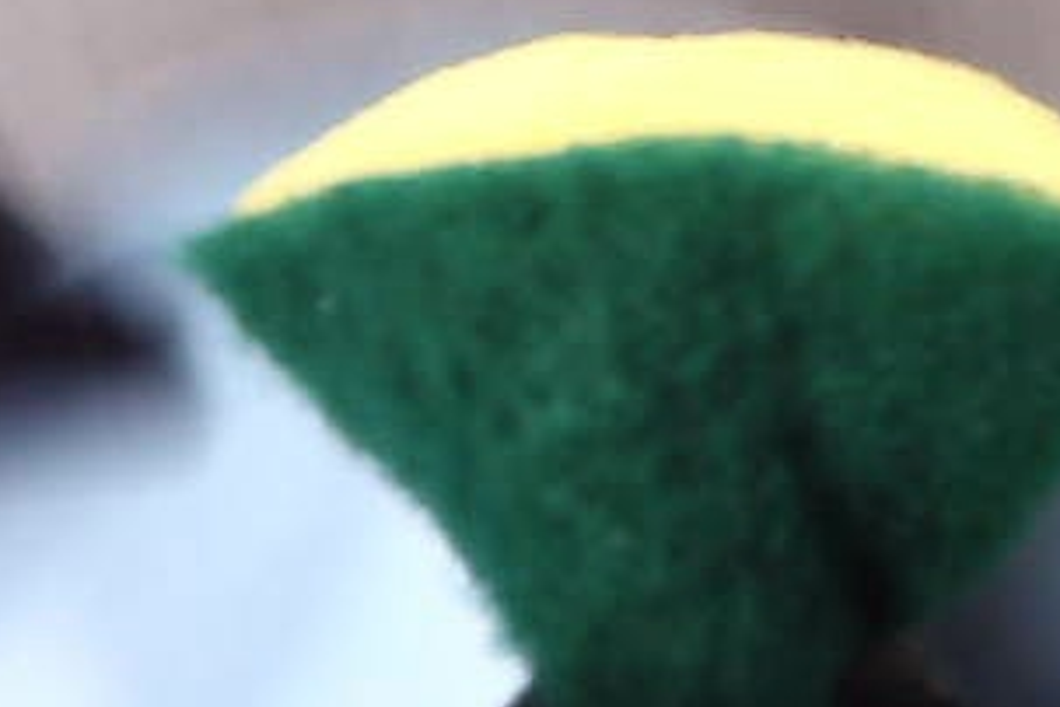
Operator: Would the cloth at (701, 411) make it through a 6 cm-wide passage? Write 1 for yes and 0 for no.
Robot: 1
